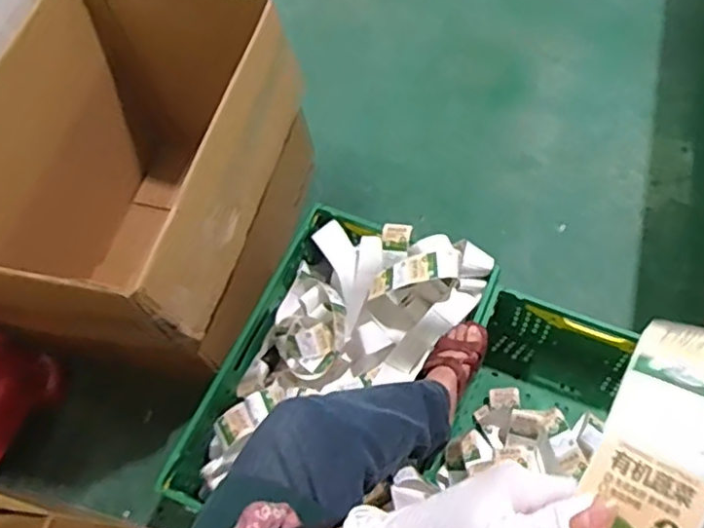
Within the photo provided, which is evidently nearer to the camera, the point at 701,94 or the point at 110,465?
the point at 110,465

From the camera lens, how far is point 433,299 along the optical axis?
46.65 inches

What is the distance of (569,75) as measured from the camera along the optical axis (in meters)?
1.58

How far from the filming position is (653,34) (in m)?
1.60

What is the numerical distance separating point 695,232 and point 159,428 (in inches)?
49.71

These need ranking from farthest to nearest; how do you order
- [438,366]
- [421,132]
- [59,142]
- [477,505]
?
[421,132], [59,142], [438,366], [477,505]

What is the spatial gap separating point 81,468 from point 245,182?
67.6cm

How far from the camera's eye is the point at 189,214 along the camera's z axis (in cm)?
113.8

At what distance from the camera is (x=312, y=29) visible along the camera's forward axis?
1.67 metres

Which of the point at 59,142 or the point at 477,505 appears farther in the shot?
the point at 59,142

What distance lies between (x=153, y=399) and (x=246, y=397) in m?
0.30

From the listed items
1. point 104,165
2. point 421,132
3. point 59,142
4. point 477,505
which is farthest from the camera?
point 421,132

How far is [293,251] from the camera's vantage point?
49.29 inches

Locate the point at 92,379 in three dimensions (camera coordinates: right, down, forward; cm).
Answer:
(-52.8, 23.9, 139.2)

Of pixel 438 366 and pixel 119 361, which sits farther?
pixel 119 361

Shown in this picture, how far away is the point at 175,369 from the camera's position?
1.36 metres

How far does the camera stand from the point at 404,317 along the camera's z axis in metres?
1.21

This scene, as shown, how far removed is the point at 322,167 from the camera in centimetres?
157.0

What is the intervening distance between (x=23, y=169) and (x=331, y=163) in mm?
654

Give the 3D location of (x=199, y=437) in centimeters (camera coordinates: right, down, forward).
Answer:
(-26.0, 30.3, 114.9)

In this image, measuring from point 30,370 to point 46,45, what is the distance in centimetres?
64.0

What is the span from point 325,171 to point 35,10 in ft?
2.16

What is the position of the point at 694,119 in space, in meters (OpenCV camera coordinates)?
(0.844, -0.356, 1.467)
